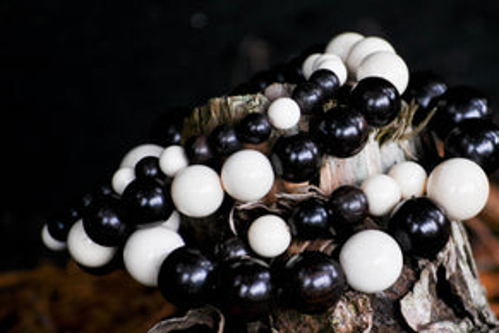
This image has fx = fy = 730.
More than 1 inch wide: is that true of the white bead located at (371,261)? Reply YES or NO.
NO
Give your best guess for how wide the round bead located at (458,187) is.
0.5 inches
If you stretched a string from the white bead located at (371,261) straight to the black bead located at (419,227), how long would it be?
0.5 inches
Not the length, the width: how wide is the black bead located at (419,227)?
0.5 inches
What is the longest measurement of the beaded bracelet located at (302,215)?
3.5 inches
camera to the white bead located at (371,261) distance pls
5.3 inches
